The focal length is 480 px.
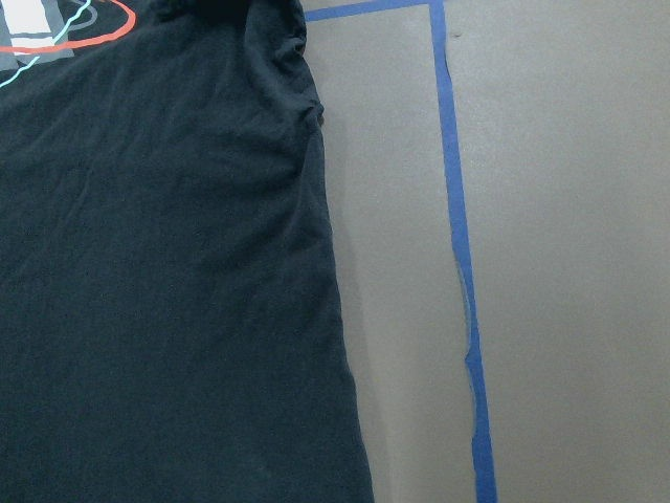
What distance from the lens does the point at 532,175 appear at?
0.289m

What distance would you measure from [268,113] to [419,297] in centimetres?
15.8

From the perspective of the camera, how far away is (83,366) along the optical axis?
0.967 ft

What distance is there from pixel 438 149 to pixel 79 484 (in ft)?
0.946

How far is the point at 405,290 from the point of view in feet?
0.916

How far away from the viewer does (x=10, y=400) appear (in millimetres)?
295

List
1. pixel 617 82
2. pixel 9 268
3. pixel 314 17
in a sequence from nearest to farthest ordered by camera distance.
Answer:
pixel 617 82, pixel 9 268, pixel 314 17

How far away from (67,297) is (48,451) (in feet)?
0.304

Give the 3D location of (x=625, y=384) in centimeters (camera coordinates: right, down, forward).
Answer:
(14.6, 6.8, 24.4)

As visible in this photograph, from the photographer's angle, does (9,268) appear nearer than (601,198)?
No

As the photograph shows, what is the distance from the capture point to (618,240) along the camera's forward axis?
0.268 m

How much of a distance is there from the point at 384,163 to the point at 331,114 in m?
0.054

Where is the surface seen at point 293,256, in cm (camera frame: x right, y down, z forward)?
(-2.6, 0.4, 29.2)

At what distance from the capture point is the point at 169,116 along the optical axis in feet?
1.137

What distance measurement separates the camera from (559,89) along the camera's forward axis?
1.001 ft

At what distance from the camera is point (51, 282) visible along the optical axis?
1.045 ft

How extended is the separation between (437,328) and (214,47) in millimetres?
261

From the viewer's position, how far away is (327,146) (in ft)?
1.052

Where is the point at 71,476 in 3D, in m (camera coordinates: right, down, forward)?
(-0.150, 0.128, 0.274)

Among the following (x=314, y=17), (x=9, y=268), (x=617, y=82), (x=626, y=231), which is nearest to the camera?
(x=626, y=231)

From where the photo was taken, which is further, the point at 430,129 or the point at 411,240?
the point at 430,129

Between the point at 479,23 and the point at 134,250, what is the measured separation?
0.279 metres
